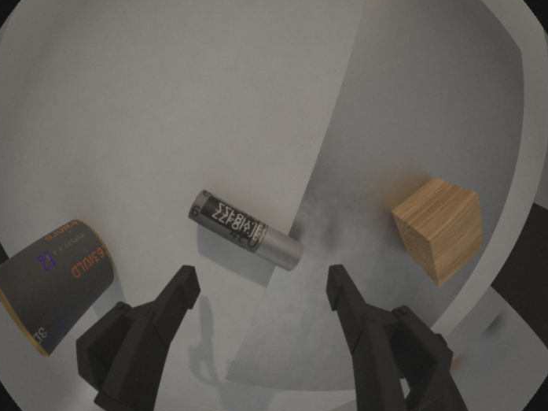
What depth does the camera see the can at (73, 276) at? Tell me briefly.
Roughly 8.7 cm.
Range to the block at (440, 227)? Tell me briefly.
Its depth is about 7.5 cm.
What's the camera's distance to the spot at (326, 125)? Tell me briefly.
Approximately 10.1 cm.
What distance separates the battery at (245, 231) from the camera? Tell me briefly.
That's 10.2 cm.
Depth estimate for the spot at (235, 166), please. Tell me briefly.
The camera is 11.0 cm from the spot at (235, 166).
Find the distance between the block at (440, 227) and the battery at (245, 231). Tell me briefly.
Best guess: 10.0 cm.
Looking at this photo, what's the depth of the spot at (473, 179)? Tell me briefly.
It's 10.5 cm away.
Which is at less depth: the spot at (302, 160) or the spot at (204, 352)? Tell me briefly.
The spot at (302, 160), I think.
